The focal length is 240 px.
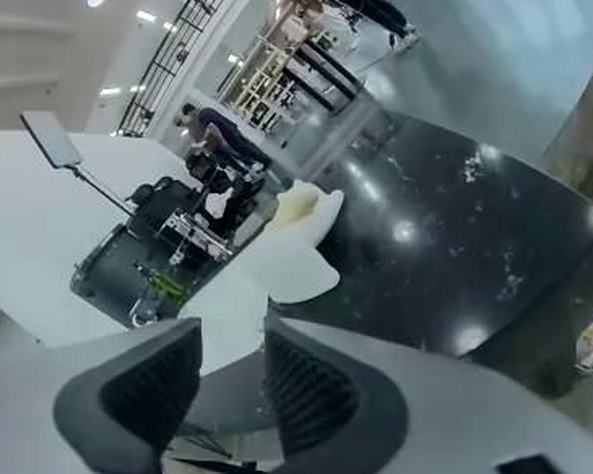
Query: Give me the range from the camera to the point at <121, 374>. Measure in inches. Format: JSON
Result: {"result_in": 2.2}
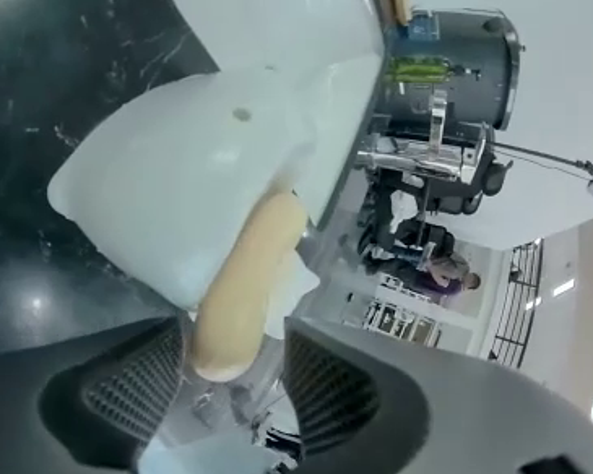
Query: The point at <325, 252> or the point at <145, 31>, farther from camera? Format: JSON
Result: {"result": "point at <325, 252>"}
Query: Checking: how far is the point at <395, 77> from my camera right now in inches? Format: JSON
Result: {"result_in": 20.9}
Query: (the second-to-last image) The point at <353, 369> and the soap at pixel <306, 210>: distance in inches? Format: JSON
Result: {"result_in": 8.8}
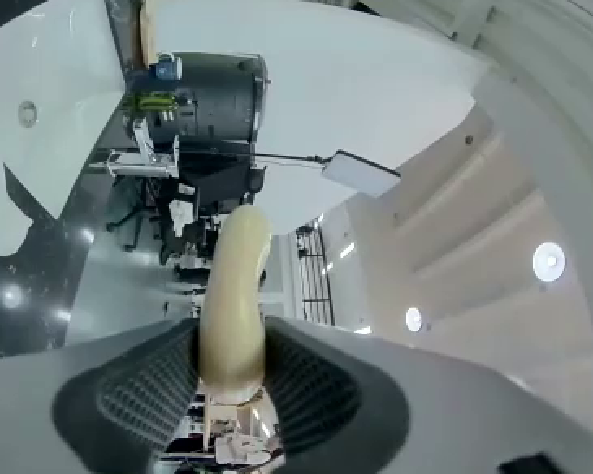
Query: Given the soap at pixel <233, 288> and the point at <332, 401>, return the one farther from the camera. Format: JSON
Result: {"result": "soap at pixel <233, 288>"}
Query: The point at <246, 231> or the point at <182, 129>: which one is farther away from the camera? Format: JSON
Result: {"result": "point at <182, 129>"}
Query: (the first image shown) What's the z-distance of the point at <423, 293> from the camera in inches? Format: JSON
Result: {"result_in": 7.3}
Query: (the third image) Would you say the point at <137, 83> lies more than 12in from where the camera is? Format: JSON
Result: {"result": true}
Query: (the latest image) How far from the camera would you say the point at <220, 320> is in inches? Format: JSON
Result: {"result_in": 4.0}
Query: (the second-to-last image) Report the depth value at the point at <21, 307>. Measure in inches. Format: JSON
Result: {"result_in": 2.7}
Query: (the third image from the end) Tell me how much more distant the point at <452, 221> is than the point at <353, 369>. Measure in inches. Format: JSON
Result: {"result_in": 4.8}
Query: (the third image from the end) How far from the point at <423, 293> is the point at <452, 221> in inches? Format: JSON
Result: {"result_in": 2.4}
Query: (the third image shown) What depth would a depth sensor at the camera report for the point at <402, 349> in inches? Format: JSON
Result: {"result_in": 3.3}
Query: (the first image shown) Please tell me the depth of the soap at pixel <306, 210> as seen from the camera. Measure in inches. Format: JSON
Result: {"result_in": 11.3}
